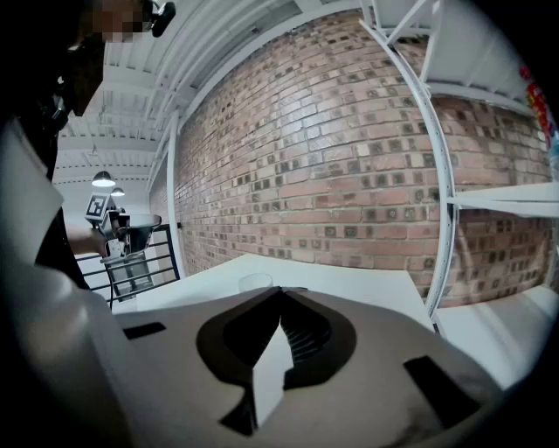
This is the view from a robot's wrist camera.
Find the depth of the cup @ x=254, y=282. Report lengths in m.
0.324
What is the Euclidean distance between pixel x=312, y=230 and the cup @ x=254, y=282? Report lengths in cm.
34.6
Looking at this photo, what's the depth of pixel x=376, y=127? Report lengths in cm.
37.0
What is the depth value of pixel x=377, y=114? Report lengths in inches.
14.0
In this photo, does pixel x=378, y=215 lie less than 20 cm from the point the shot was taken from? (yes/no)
No.
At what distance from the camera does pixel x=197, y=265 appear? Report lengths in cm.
139.0
